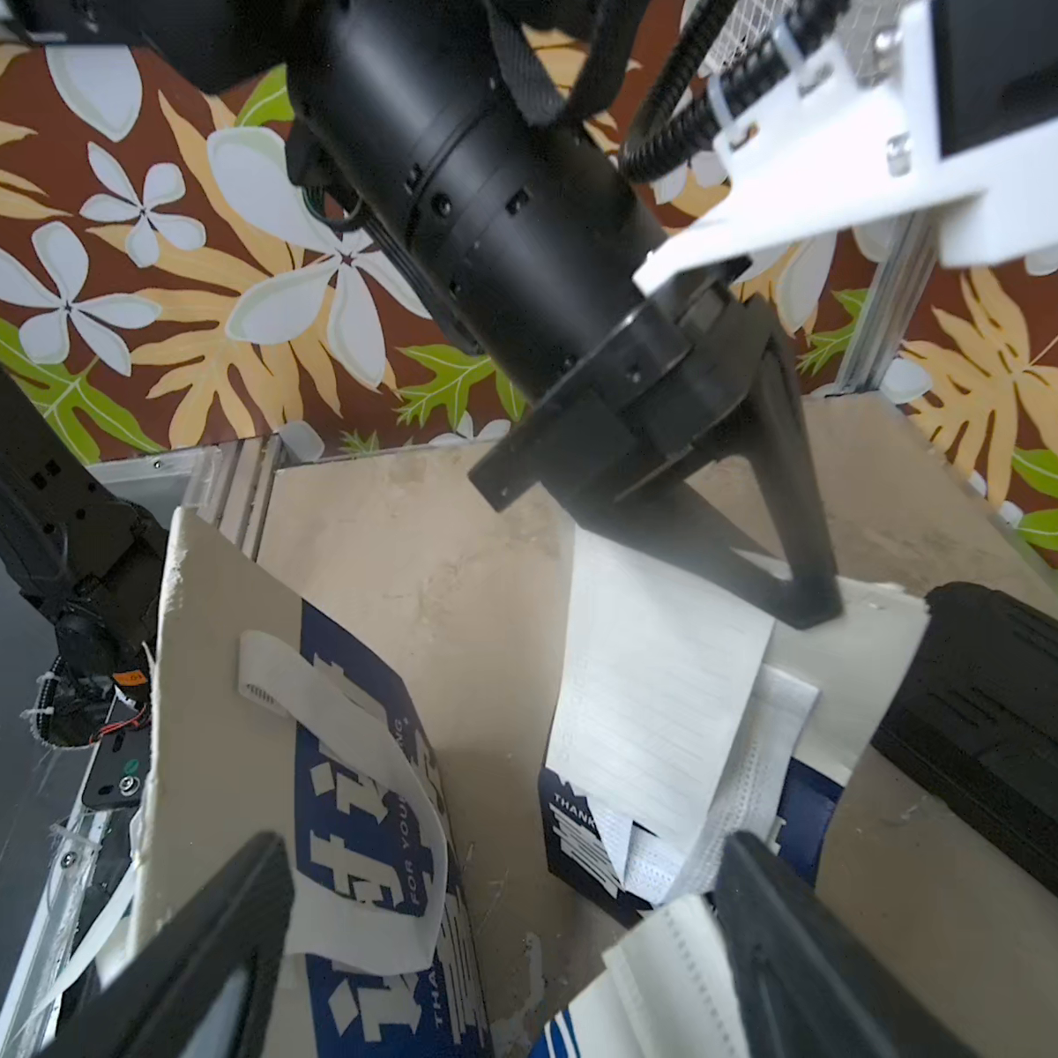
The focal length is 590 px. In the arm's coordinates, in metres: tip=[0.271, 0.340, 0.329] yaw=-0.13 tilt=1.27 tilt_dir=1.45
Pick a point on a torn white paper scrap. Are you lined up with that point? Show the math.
Torn white paper scrap: at (666, 641)
Where the gripper would land, going straight down: below the picture
Error right in the picture ≈ 0.056 m
Error up in the picture ≈ 0.096 m
Picture right, in the arm's axes = (cos(yaw), sin(yaw)) = (cos(-0.13), sin(-0.13)) = (0.992, -0.130)
Picture up, in the arm's axes = (-sin(yaw), cos(yaw)) = (0.130, 0.992)
Move = error right × picture right + error up × picture up = 0.056 × (0.992, -0.130) + 0.096 × (0.130, 0.992) = (0.068, 0.088) m
New position = tip + move = (0.271, 0.340) + (0.068, 0.088) = (0.339, 0.428) m
Length of the move = √(0.068² + 0.088²) = 0.111 m
Lined up (within 0.02 m)? 0.111 ≥ 0.02, so no
